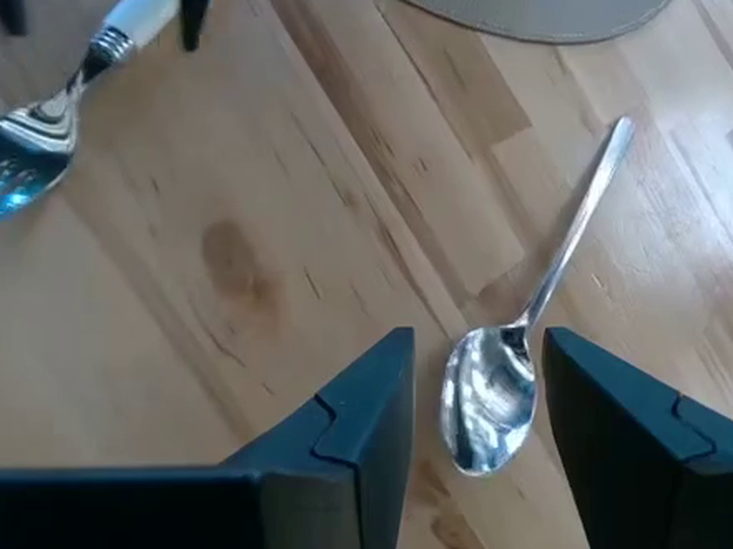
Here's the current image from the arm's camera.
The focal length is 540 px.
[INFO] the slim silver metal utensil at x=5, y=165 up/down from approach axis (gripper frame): 25mm up
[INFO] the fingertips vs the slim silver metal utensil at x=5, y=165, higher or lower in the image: lower
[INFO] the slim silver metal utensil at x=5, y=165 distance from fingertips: 155mm
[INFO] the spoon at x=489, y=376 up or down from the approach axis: down
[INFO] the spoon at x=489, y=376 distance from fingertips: 97mm
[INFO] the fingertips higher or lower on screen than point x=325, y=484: higher
